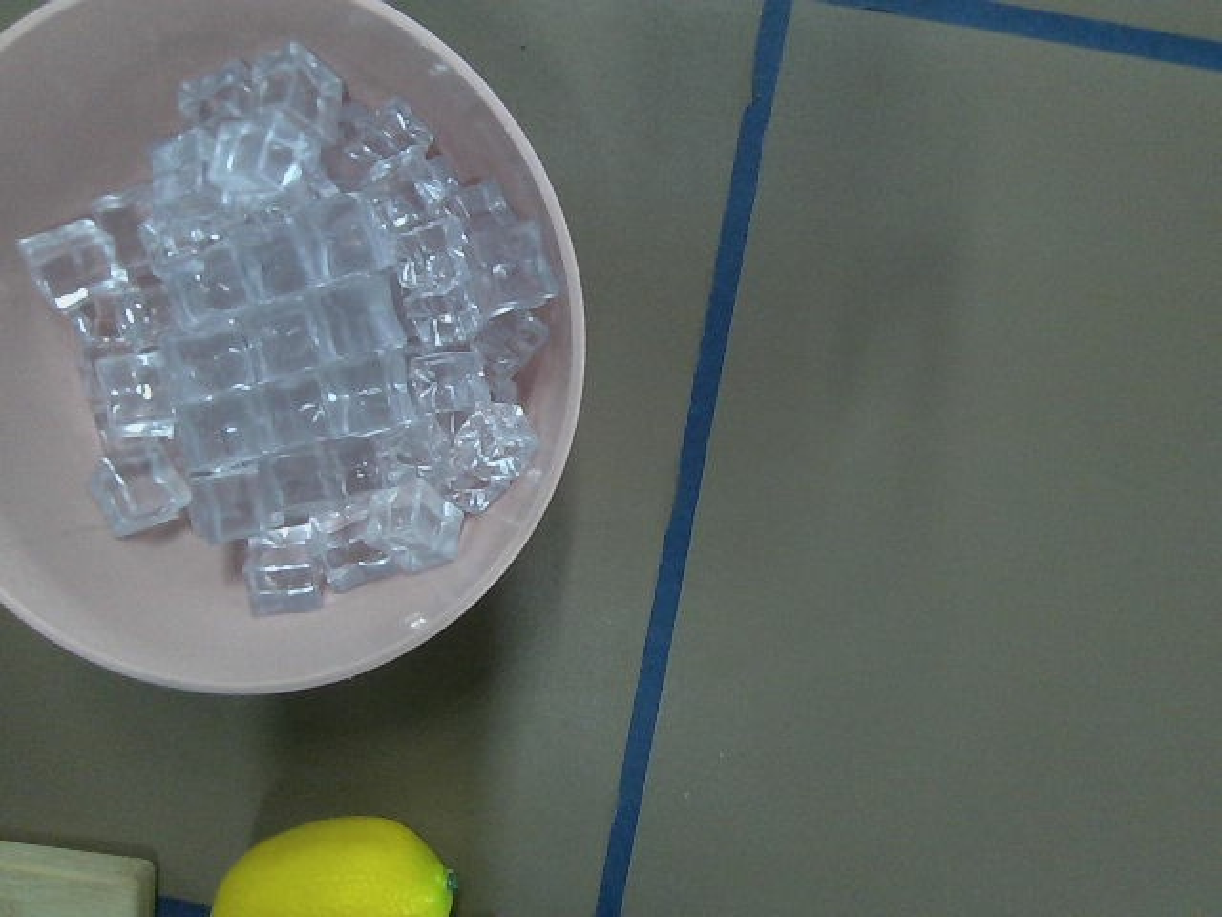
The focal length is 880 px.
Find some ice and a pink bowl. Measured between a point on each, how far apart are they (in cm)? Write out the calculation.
Ice: pixel (138, 488), depth ≈ 30.0 cm
Pink bowl: pixel (149, 606), depth ≈ 28.7 cm
Difference in the image plane ≈ 4.0 cm
Depth difference = 30.0 - 28.7 = 1.3 cm
Distance = √(difference in the image plane² + depth difference²) = √(4.0² + 1.3²) = 4.2 cm
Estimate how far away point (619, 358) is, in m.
0.336
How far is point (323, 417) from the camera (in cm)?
28.7
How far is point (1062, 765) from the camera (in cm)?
34.9
